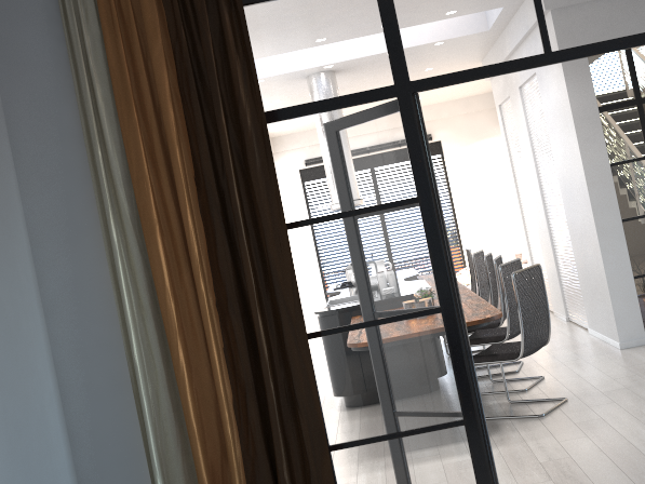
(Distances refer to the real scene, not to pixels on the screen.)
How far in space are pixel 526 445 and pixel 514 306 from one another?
189cm

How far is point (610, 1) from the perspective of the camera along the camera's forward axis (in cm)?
431

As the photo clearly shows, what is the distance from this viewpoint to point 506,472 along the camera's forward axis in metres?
5.49

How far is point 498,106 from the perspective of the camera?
40.9 ft

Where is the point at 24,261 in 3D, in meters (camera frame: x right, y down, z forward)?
(-1.28, 0.08, 4.14)

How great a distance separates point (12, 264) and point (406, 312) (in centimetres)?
173

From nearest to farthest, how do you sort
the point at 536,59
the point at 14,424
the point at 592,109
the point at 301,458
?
the point at 14,424 < the point at 301,458 < the point at 536,59 < the point at 592,109

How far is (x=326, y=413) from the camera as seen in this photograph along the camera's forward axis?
442cm

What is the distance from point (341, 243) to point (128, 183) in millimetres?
997

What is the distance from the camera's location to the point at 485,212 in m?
16.8

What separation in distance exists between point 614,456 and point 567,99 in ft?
13.2

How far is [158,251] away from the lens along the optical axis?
4.11m

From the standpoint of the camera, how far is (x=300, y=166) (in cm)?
440

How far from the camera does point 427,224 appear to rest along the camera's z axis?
14.3 feet

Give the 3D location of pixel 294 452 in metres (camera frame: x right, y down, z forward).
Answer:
(-0.12, 0.89, 4.08)

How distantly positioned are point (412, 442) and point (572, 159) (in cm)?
510

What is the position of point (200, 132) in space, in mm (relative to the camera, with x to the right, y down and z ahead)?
(-522, -470, 4096)

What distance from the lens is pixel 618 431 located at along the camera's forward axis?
19.2 feet

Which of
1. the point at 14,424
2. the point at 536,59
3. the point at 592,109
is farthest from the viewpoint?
the point at 592,109

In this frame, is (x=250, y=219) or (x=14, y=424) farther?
(x=250, y=219)

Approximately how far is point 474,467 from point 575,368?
392 centimetres

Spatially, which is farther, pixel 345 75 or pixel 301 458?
pixel 345 75
